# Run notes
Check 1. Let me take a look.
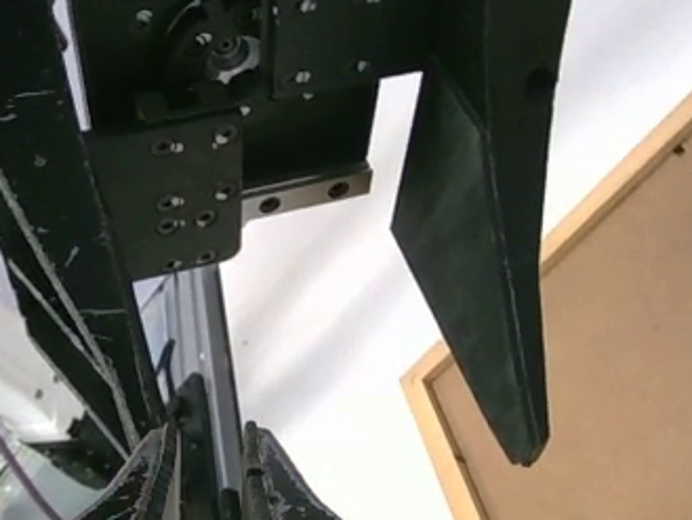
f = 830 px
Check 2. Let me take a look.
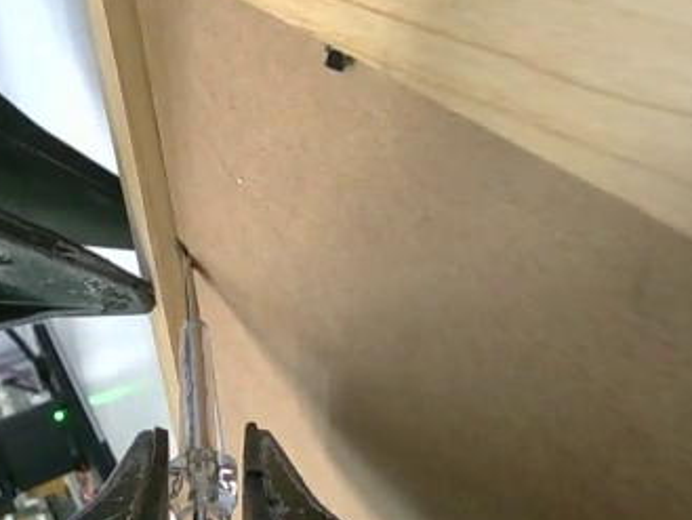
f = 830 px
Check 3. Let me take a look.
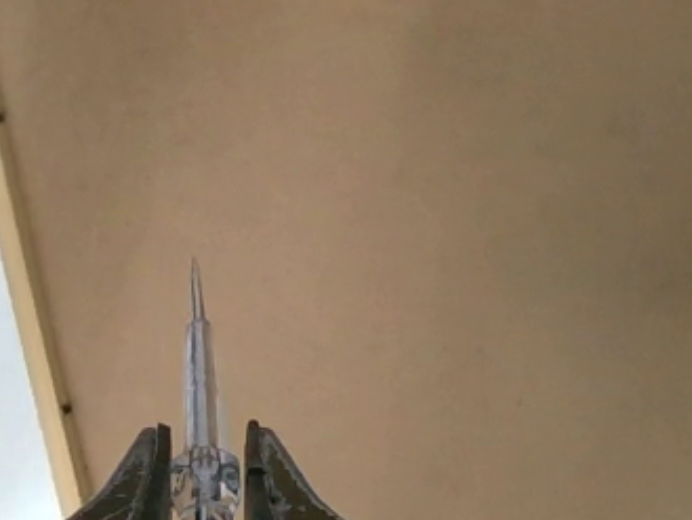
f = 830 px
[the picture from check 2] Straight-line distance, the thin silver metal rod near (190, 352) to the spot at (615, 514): 9.9 centimeters.
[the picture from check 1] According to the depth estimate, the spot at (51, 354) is 19.4 centimeters from the camera.
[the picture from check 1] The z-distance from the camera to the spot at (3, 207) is 16.8 centimeters.
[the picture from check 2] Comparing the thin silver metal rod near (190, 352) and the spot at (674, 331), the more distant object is the thin silver metal rod near (190, 352).
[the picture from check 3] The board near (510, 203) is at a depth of 23.6 centimeters.
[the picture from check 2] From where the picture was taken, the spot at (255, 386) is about 18.1 centimeters away.
